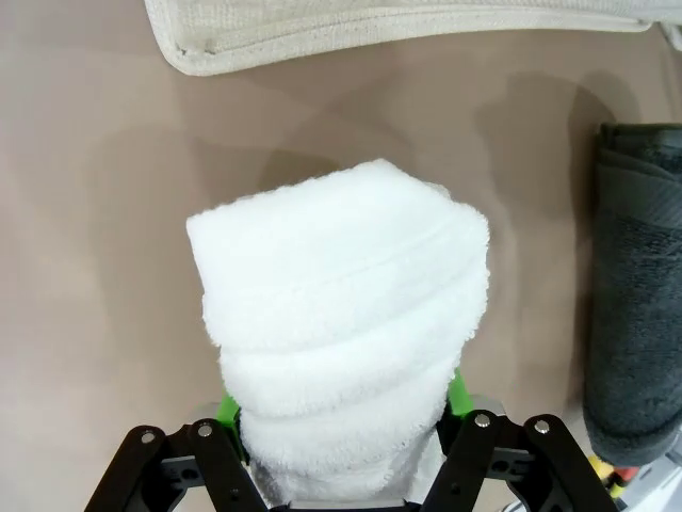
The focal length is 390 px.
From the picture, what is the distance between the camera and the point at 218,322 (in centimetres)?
8.7

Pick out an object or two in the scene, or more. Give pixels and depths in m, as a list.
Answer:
- roll (342, 319): 0.084 m

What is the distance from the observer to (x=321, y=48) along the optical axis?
0.127 m

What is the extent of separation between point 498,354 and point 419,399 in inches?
4.50

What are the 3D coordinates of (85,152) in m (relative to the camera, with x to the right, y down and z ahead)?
(-0.098, -0.043, 0.123)

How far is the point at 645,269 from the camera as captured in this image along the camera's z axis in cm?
13.5

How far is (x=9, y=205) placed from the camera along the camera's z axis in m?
0.118

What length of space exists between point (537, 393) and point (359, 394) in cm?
17.2

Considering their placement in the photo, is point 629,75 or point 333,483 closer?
point 333,483

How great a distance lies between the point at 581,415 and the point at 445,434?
7.87 inches

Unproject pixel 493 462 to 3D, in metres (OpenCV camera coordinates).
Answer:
(0.041, 0.053, 0.088)

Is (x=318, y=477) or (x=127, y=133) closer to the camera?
(x=318, y=477)

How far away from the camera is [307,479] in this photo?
0.313 feet

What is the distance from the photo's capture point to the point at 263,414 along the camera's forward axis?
9.1 centimetres

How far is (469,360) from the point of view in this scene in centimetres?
18.5

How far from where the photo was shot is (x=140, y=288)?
5.56 inches

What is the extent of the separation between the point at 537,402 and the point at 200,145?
0.231m

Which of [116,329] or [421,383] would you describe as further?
[116,329]
